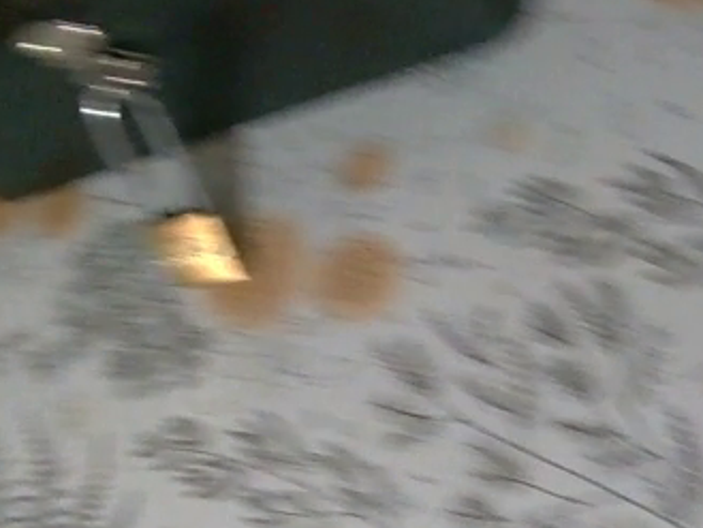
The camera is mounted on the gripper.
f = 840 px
The depth of the spot at pixel <204, 24> is two hundred forty-nine millimetres.
The distance separating the spot at pixel <479, 212> and the spot at pixel <330, 82> is roughly sixty-nine millimetres.
The spot at pixel <567, 328> appears at a camera distance of two hundred thirty-three millimetres.
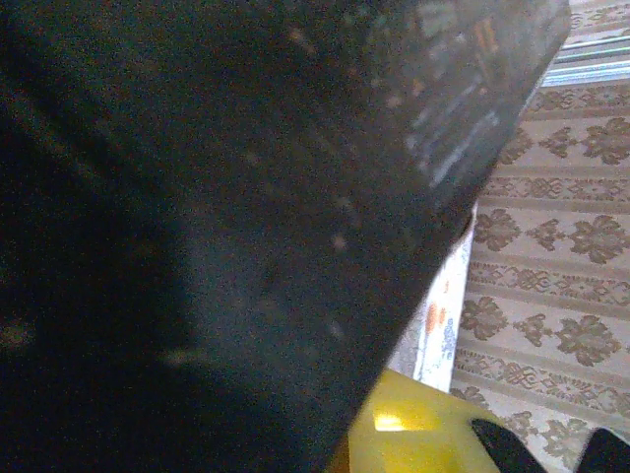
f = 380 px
The depth of the spot at pixel <458, 300> is five hundred forty-four millimetres.
The distance separating the spot at pixel <489, 219> and the spot at pixel <541, 271> is roughly one hundred ten millimetres.
The spot at pixel <597, 77> appears at a camera distance of five hundred fifty-five millimetres.
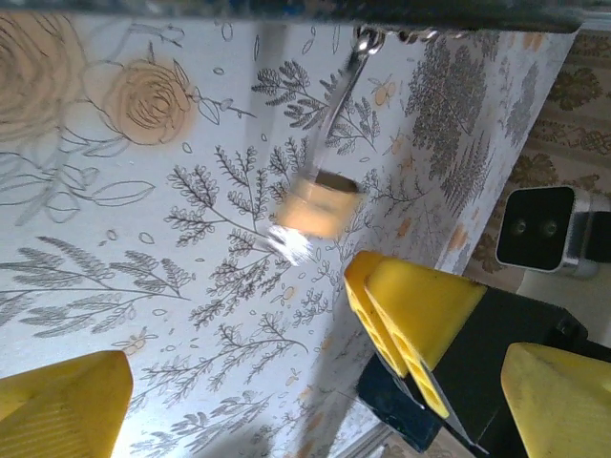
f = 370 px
The depth of the silvery key at pixel <291, 243> is two hundred nine millimetres.
The distance separating the spot at pixel <417, 101> and the silvery key at pixel <291, 243> is roughly one hundred thirty-six millimetres.
The spot at pixel <393, 386> appears at a camera distance of three hundred eighty-one millimetres.
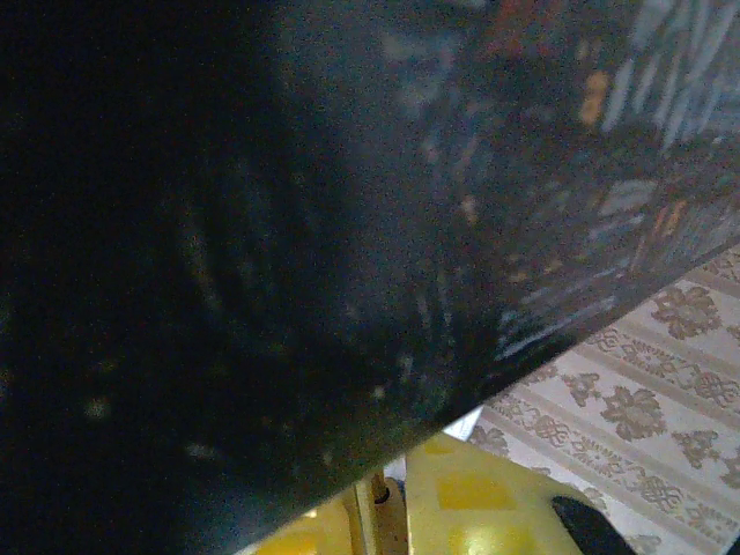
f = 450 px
The depth of the spot at pixel <682, 337> is five hundred forty-four millimetres.
The distance separating the spot at pixel <718, 420> and the spot at pixel <690, 380> is roughly forty-nine millimetres.
The spot at pixel <675, 345> appears at a camera distance of five hundred forty-six millimetres.
